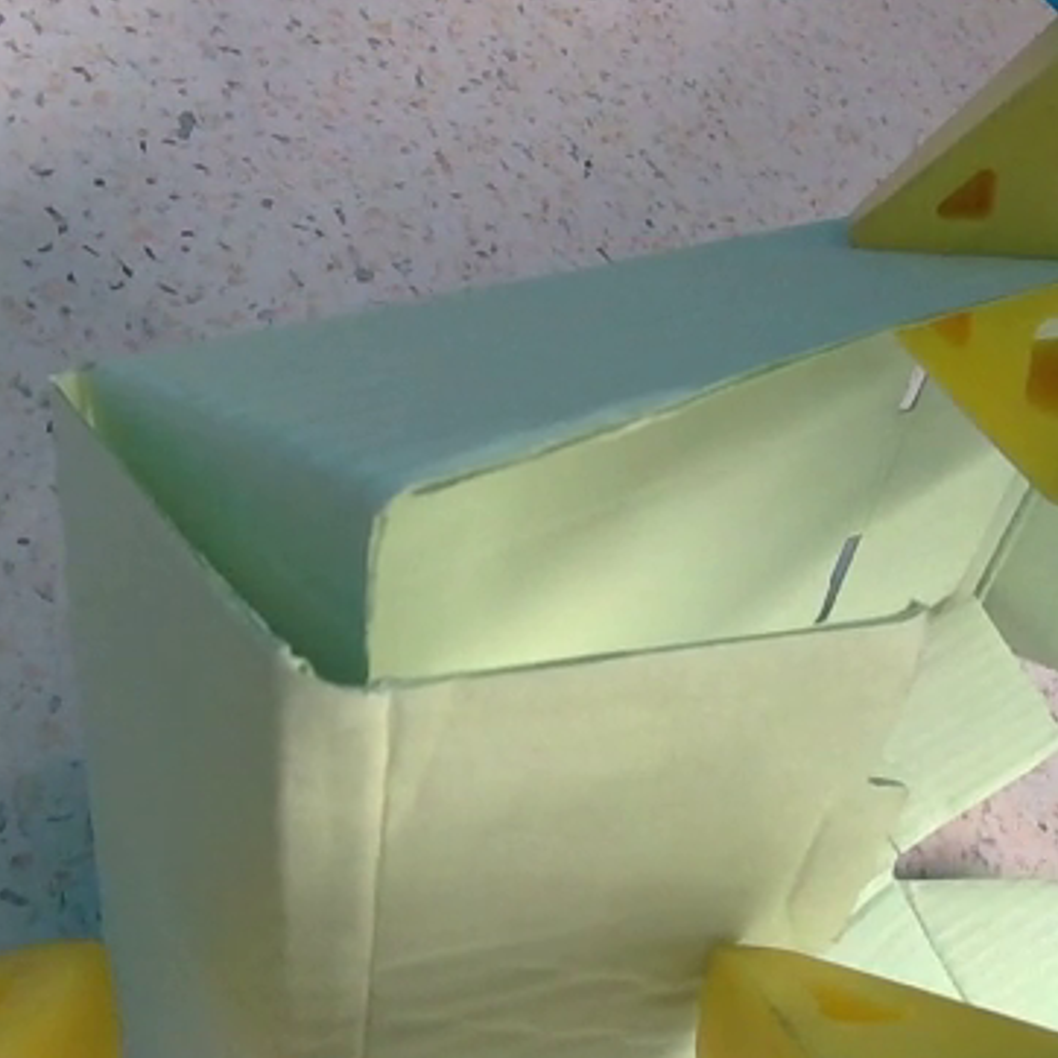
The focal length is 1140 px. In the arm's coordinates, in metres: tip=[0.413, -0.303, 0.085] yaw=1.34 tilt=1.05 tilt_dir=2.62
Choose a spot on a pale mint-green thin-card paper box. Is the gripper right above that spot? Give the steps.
Pale mint-green thin-card paper box: at (486, 717)
Going straight down, the gripper lands at: (406, 1003)
Error right in the image ≈ -0.011 m (measured parallel to the ground, though from here the point appears right of the landing spot)
Error up in the image ≈ 0.011 m
Image right, in the arm's axes = (cos(yaw), sin(yaw)) = (cos(1.34), sin(1.34)) = (0.229, 0.973)
Image up, in the arm's axes = (-sin(yaw), cos(yaw)) = (-0.973, 0.229)
Move = error right × image right + error up × image up = -0.011 × (0.229, 0.973) + 0.011 × (-0.973, 0.229) = (-0.013, -0.008) m
Goal = tip + move = (0.413, -0.303) + (-0.013, -0.008) = (0.400, -0.311) m
Distance to move = √((-0.013)² + (-0.008)²) = 0.015 m
Lined up (within 0.02 m)? 0.015 < 0.02, so yes
